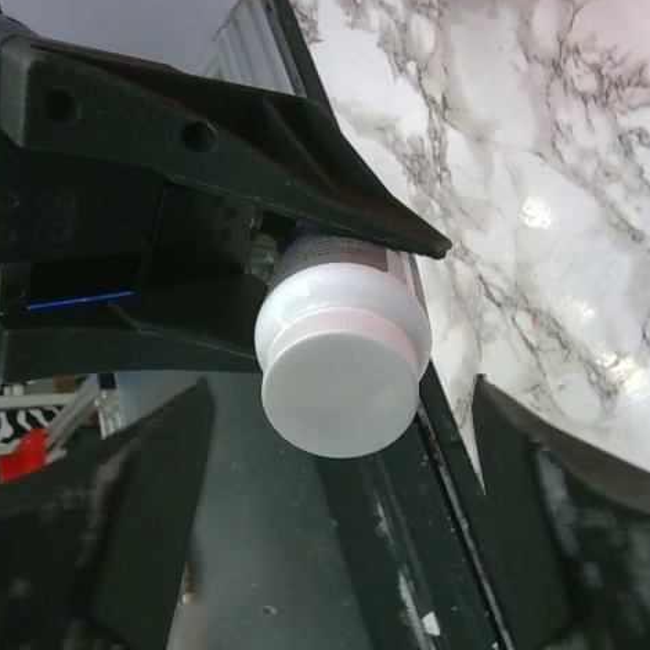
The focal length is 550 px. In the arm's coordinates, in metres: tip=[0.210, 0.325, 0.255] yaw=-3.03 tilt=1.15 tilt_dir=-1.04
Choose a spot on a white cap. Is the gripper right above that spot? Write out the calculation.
White cap: pixel (339, 390)
Spot straight below the gripper: (343, 392)
Gap right in the image ≈ 0.011 m
Gap up in the image ≈ 0.000 m
Image right, in the arm's axes = (cos(yaw), sin(yaw)) = (cos(-3.03), sin(-3.03)) = (-0.994, -0.111)
Image up, in the arm's axes = (-sin(yaw), cos(yaw)) = (0.111, -0.994)
Move = gap right × image right + gap up × image up = 0.011 × (-0.994, -0.111) + 0.000 × (0.111, -0.994) = (-0.011, -0.001) m
Goal = tip + move = (0.210, 0.325) + (-0.011, -0.001) = (0.199, 0.324) m
Distance to move = √((-0.011)² + (-0.001)²) = 0.011 m
Lined up (within 0.02 m)? 0.011 < 0.02, so yes
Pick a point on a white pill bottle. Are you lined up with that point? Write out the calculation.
White pill bottle: pixel (342, 328)
Spot straight below the gripper: (343, 392)
Gap right in the image ≈ 0.017 m
Gap up in the image ≈ 0.014 m
Image right, in the arm's axes = (cos(yaw), sin(yaw)) = (cos(-3.03), sin(-3.03)) = (-0.994, -0.111)
Image up, in the arm's axes = (-sin(yaw), cos(yaw)) = (0.111, -0.994)
Move = gap right × image right + gap up × image up = 0.017 × (-0.994, -0.111) + 0.014 × (0.111, -0.994) = (-0.015, -0.016) m
Goal = tip + move = (0.210, 0.325) + (-0.015, -0.016) = (0.195, 0.309) m
Distance to move = √((-0.015)² + (-0.016)²) = 0.022 m
Lined up (within 0.02 m)? 0.022 ≥ 0.02, so no
